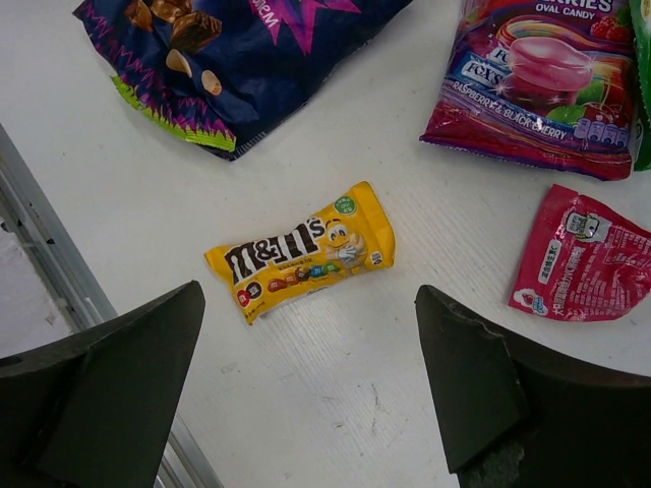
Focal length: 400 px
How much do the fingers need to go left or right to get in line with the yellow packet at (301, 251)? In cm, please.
1.1 cm to the left.
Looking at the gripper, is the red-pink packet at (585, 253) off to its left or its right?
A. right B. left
A.
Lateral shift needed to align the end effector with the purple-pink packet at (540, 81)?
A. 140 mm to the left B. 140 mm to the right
B.
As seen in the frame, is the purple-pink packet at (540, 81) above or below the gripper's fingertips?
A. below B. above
B.
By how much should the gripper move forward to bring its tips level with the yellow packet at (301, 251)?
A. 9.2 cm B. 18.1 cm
A.
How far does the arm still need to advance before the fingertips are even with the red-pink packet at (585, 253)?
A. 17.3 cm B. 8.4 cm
B.
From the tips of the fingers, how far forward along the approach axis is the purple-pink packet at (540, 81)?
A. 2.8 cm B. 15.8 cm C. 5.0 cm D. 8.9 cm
B.
